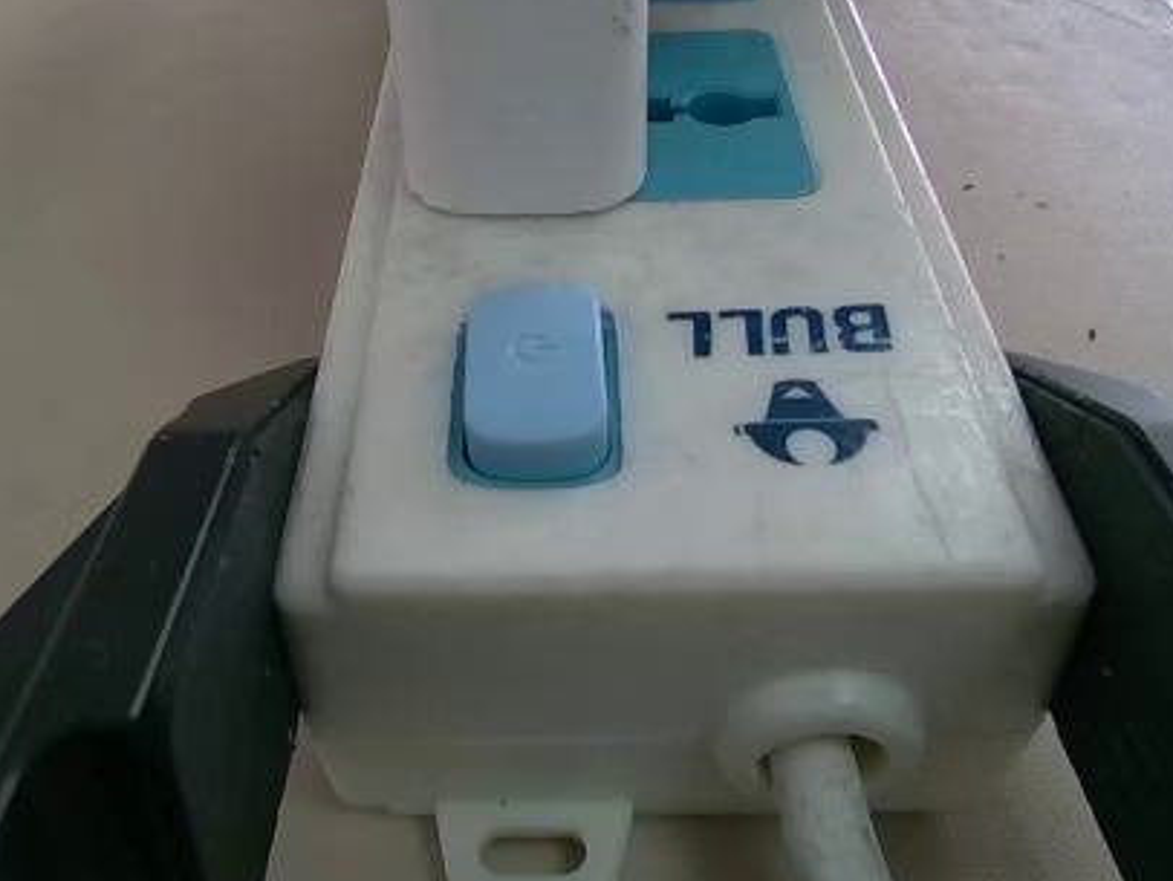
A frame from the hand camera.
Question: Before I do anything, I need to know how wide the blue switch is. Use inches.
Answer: 0.5

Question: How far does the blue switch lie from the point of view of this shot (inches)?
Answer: 3.4

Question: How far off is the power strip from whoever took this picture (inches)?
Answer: 3.3

